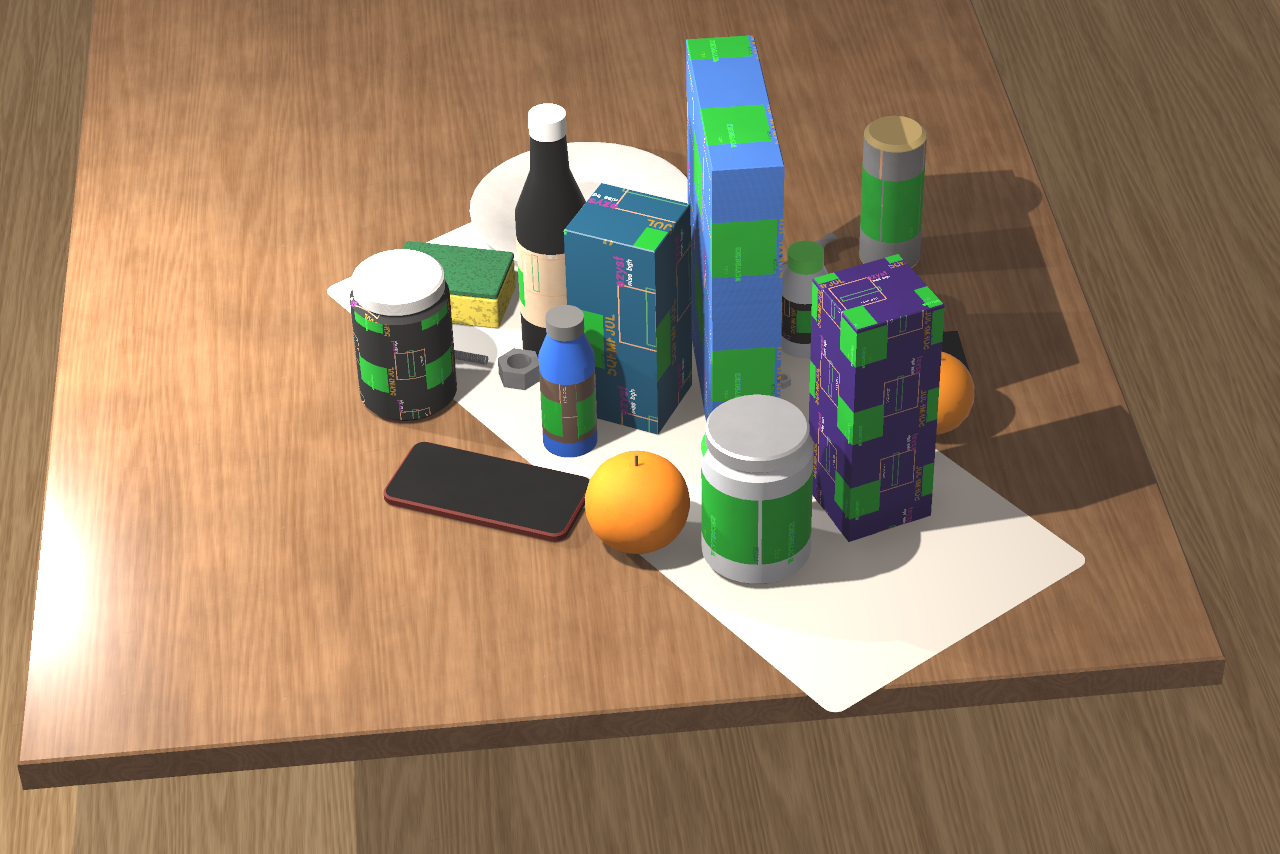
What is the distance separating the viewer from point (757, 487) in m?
1.997

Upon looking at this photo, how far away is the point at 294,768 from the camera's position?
2.992 meters

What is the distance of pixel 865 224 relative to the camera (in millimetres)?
2349

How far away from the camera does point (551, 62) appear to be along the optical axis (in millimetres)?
2649

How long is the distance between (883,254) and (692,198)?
0.235m

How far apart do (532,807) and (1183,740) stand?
72.0cm

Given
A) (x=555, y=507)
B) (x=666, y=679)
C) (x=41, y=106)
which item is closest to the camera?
(x=666, y=679)

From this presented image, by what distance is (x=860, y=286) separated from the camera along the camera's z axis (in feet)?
6.596

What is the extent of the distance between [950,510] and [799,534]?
0.487ft

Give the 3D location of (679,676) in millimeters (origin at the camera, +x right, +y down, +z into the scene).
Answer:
(29, 182, 1992)

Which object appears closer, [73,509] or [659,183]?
[73,509]

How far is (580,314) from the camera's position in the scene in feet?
6.972

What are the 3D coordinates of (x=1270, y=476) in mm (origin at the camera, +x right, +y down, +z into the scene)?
(773, 61, 3340)

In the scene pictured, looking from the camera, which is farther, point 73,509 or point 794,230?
point 794,230

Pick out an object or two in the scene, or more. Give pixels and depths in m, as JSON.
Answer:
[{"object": "can", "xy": [892, 189], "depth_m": 2.309}]

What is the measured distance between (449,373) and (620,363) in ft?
0.479

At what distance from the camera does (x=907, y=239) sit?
2.346m

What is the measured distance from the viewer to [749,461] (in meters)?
1.987
